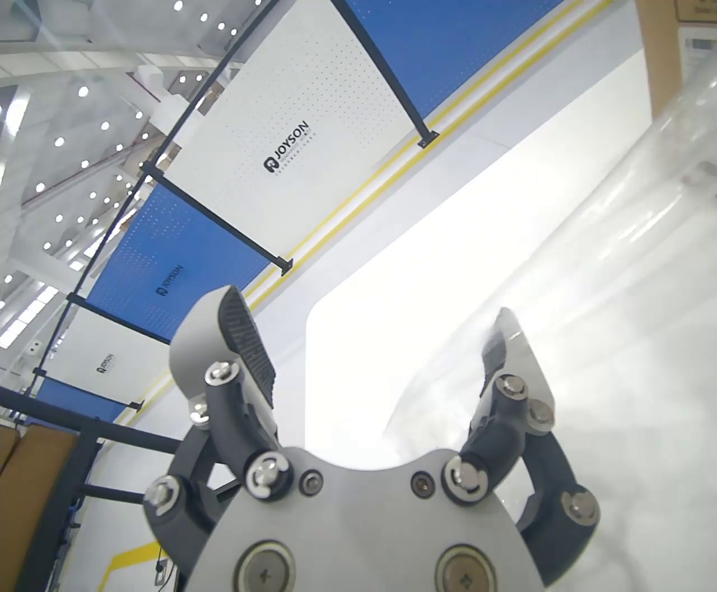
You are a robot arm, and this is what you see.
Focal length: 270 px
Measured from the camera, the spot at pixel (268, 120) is 63.8 in away.
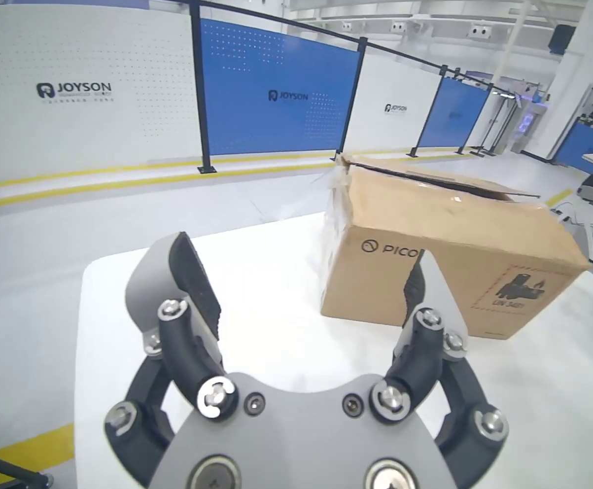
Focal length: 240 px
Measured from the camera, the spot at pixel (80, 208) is 55.8 in away.
